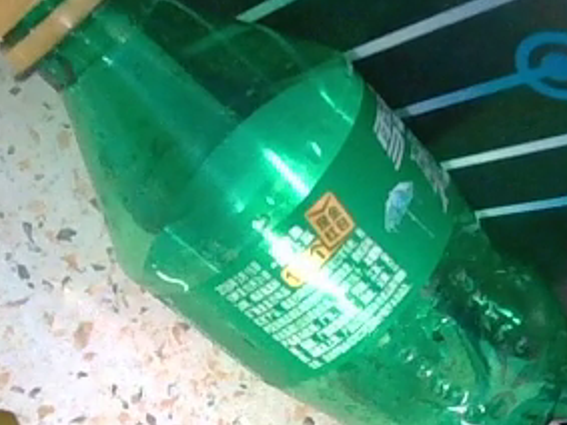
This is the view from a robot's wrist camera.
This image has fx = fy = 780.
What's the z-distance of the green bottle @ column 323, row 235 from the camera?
roughly 0.141 m
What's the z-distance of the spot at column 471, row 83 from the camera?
roughly 0.157 m
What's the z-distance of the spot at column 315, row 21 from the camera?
roughly 0.165 m
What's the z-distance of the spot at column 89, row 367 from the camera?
roughly 0.174 m
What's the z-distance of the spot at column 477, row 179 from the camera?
roughly 0.182 m
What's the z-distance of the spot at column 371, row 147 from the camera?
roughly 0.146 m
